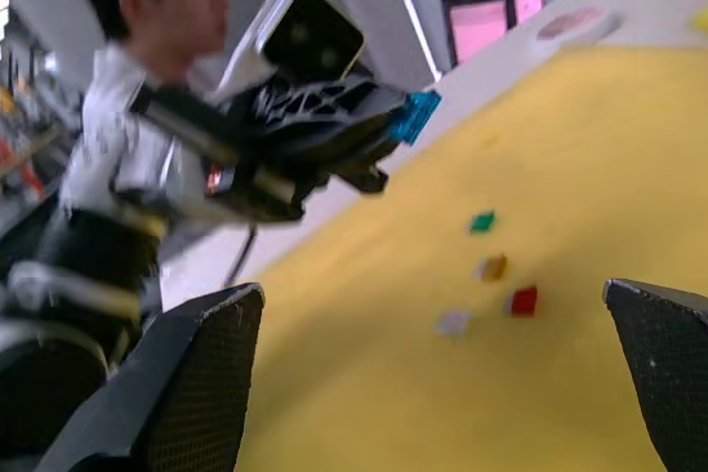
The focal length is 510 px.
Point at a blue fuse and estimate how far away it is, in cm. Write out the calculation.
Position in the image: (422, 102)
Endpoints: (398, 140), (428, 92)
Span in pixels = √((428 − 398)² + (140 − 92)²) = 57 px
Real span ≈ 1.7 cm
Depth = focal length × real span / span in pixels = 510 × 1.7 / 57 = 15.2 cm
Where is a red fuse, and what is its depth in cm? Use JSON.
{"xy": [520, 304], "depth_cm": 30.1}
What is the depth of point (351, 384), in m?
0.311
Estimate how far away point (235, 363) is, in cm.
8.6
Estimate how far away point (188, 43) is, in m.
0.856
